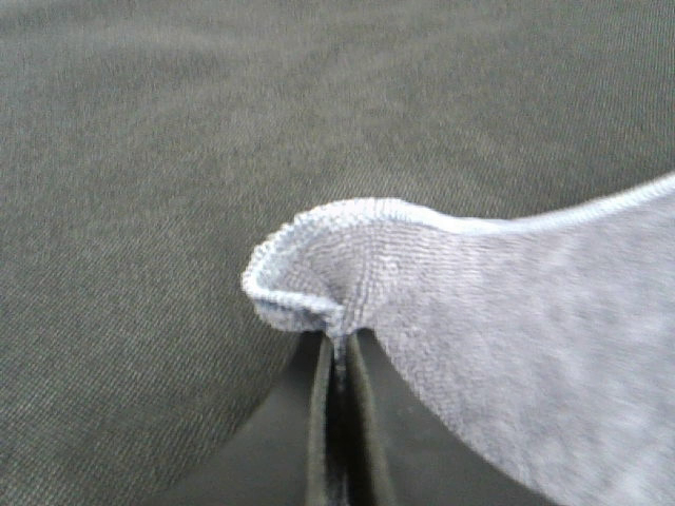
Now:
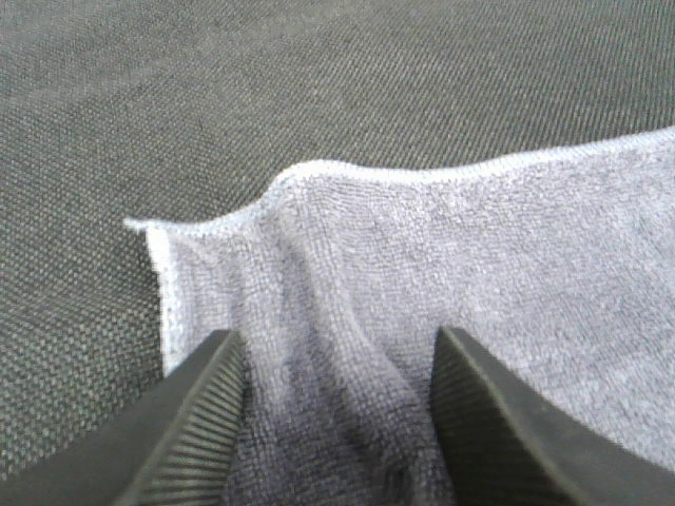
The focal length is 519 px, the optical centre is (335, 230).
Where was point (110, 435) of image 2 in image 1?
on the gripper
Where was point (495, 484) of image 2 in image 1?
on the gripper
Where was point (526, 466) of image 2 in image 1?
on the gripper
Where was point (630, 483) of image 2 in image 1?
on the gripper
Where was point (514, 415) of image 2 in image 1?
on the gripper
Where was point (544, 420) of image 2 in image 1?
on the gripper
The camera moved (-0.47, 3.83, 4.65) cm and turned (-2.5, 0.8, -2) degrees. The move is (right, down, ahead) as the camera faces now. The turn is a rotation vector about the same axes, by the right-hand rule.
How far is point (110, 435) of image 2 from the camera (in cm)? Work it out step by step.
Same point in image 1: it moves with the camera, so can't triangulate
Depth by eye ≈ 7.5 cm
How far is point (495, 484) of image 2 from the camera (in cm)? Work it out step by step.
Same point in image 1: it moves with the camera, so can't triangulate
Depth by eye ≈ 8.3 cm
